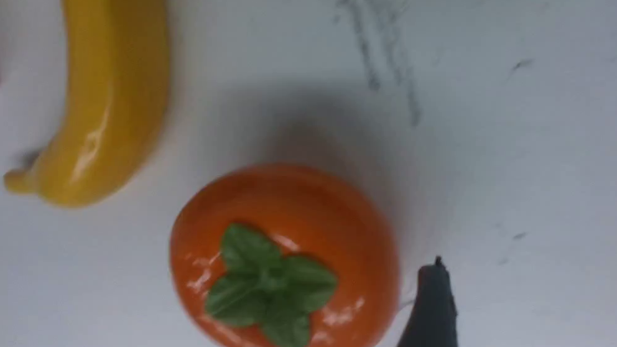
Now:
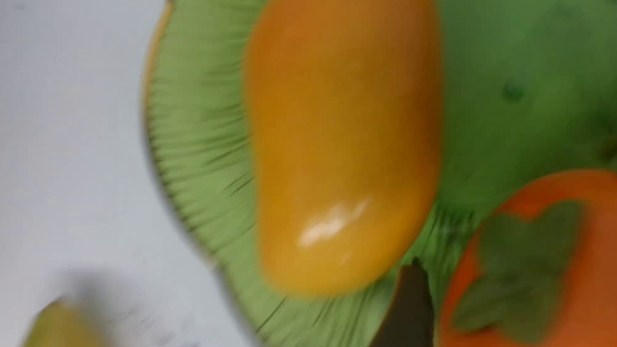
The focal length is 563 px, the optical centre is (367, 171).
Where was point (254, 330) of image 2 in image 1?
out of view
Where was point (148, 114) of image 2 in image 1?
out of view
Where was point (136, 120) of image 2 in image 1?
out of view
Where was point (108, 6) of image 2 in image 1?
out of view
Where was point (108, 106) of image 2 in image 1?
out of view
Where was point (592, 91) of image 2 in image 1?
out of view
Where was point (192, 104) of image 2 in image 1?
out of view
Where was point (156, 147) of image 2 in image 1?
out of view
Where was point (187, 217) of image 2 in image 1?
out of view
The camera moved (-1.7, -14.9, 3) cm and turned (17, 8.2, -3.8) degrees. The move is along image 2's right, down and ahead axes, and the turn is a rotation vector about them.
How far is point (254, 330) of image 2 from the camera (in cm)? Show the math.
Match in image 1: out of view, so can't triangulate
Depth ≈ 18.1 cm
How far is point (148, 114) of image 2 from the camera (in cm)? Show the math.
Match in image 1: out of view, so can't triangulate
Depth ≈ 18.7 cm
